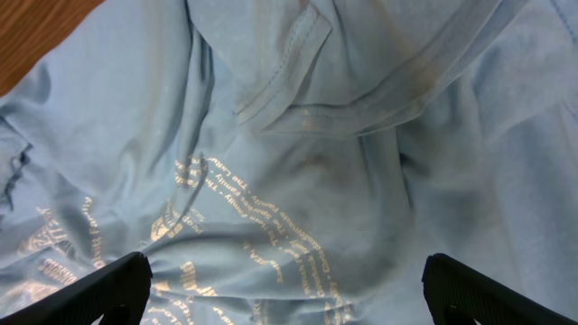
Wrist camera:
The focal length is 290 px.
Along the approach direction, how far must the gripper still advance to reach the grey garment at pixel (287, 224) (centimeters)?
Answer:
~9.7 cm
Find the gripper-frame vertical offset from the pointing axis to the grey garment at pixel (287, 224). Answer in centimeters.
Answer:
down by 5.5 cm
